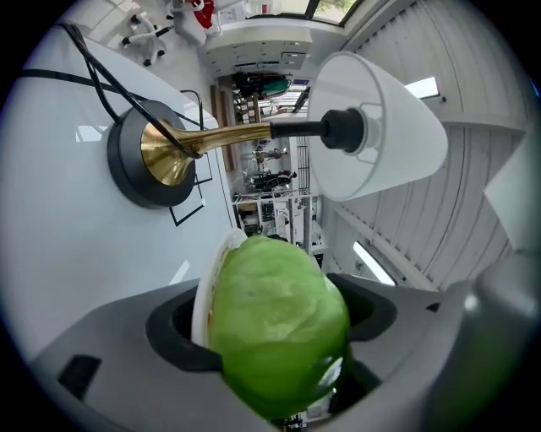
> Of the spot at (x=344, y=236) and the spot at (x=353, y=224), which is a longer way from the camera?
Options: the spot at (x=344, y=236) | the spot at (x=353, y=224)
the spot at (x=344, y=236)
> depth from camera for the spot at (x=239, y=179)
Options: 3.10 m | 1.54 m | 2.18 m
3.10 m
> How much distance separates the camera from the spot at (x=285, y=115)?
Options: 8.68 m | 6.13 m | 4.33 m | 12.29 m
6.13 m
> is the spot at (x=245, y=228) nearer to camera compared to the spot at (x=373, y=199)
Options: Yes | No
No
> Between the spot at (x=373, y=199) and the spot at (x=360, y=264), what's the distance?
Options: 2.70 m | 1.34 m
1.34 m
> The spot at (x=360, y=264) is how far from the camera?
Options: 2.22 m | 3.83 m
2.22 m
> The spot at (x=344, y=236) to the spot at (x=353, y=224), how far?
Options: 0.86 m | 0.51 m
0.86 m
